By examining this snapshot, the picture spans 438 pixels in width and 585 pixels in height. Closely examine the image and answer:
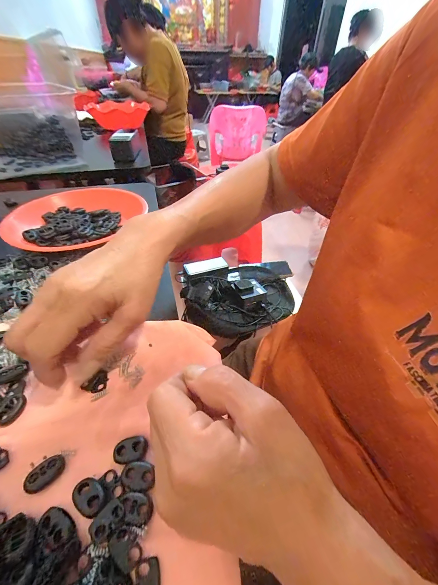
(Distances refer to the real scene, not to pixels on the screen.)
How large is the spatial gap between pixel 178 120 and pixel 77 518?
6.031ft

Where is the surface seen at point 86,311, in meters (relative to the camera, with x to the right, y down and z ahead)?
(-0.086, 0.012, 0.164)

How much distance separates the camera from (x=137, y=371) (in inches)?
8.43

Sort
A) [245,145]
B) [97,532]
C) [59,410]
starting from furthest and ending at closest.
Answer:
[245,145], [59,410], [97,532]

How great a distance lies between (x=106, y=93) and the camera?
1607mm

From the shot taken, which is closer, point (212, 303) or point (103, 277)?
point (103, 277)

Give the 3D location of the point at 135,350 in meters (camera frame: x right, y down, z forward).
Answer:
(-0.076, 0.052, 0.227)

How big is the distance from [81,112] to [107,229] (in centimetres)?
106.2

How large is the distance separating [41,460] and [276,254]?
1.55 meters

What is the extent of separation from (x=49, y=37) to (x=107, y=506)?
2.07m

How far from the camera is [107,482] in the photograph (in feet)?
0.51

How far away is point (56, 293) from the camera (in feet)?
0.53

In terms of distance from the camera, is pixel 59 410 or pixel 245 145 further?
pixel 245 145

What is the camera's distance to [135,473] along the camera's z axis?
158mm

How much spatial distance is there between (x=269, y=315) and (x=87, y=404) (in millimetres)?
495

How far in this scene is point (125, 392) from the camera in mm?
201

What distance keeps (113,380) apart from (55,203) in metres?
0.35

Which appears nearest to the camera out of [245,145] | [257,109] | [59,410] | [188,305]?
[59,410]

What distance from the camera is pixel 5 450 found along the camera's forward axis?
167 mm

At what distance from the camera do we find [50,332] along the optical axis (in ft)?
0.52

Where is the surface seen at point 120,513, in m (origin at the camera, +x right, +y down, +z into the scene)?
(-0.057, 0.126, 0.144)

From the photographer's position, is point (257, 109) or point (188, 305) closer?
point (188, 305)

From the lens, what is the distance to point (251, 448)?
0.12 meters
